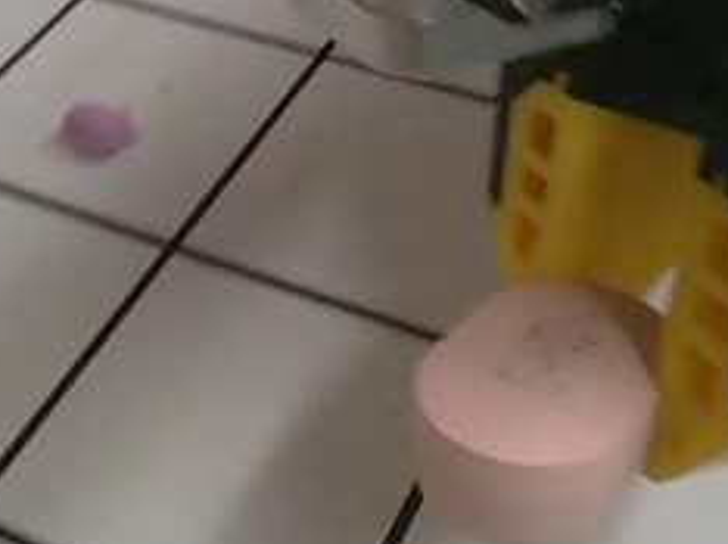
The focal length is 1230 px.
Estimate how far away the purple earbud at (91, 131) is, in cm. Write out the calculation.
Real span: about 2.4 cm
Edges: (61, 126), (135, 139)
Apparent span = sqrt((135 - 61)^2 + (139 - 126)^2) = 75 px
Distance from the camera = focal length * real span / apparent span = 1230 * 2.4 / 75 = 39.4 cm
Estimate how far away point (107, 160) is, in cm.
39.5
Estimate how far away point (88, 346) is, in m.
0.342
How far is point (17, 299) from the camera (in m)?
0.355
